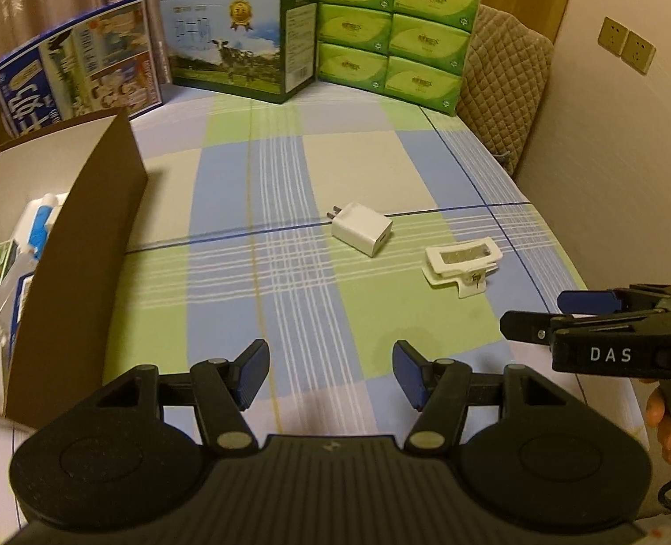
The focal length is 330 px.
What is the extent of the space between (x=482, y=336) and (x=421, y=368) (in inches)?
8.54

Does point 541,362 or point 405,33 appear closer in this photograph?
point 541,362

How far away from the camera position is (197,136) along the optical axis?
0.43m

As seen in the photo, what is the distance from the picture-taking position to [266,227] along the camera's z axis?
0.35 m

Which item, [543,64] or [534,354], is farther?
[543,64]

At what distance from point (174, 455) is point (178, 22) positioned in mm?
649

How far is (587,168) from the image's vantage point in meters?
0.66

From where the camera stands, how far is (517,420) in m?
0.06

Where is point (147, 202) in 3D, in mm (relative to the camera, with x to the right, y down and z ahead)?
(-234, -86, 356)

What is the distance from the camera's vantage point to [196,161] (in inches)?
15.86

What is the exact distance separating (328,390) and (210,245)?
191 mm

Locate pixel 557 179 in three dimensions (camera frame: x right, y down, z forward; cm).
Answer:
(65.7, -27.0, 78.2)

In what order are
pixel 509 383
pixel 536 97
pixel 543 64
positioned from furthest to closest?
1. pixel 536 97
2. pixel 543 64
3. pixel 509 383

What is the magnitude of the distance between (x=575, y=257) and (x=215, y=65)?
3.328 feet

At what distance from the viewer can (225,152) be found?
0.41 m

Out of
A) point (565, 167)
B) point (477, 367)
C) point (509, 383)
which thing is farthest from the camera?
point (565, 167)

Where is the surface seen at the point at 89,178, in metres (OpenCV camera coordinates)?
(-0.223, -0.084, 0.228)

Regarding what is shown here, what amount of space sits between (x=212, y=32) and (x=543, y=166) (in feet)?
3.09

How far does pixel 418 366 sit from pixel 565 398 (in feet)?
0.18

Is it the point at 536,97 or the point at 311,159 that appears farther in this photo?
the point at 536,97

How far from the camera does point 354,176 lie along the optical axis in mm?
404

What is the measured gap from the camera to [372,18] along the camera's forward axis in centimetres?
42.1

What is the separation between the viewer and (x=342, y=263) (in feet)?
1.08
